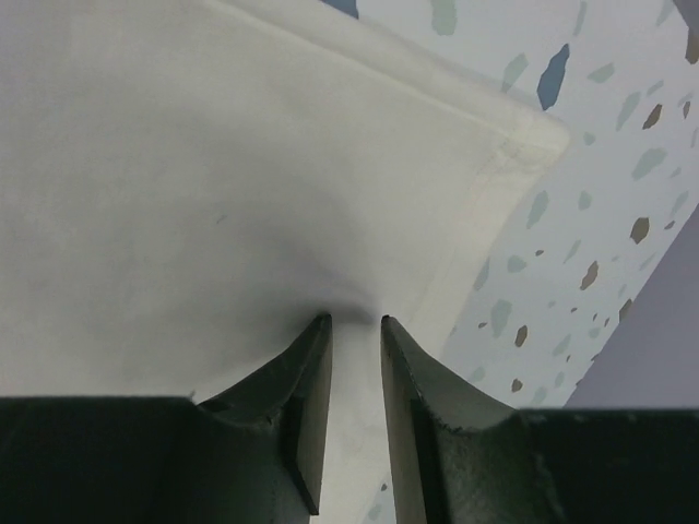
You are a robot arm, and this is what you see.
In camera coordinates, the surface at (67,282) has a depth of 111mm.
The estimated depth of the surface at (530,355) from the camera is 237mm.
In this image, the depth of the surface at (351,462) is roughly 190mm.
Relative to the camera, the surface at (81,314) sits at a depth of 116mm.
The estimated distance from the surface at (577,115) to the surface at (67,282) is 184mm.
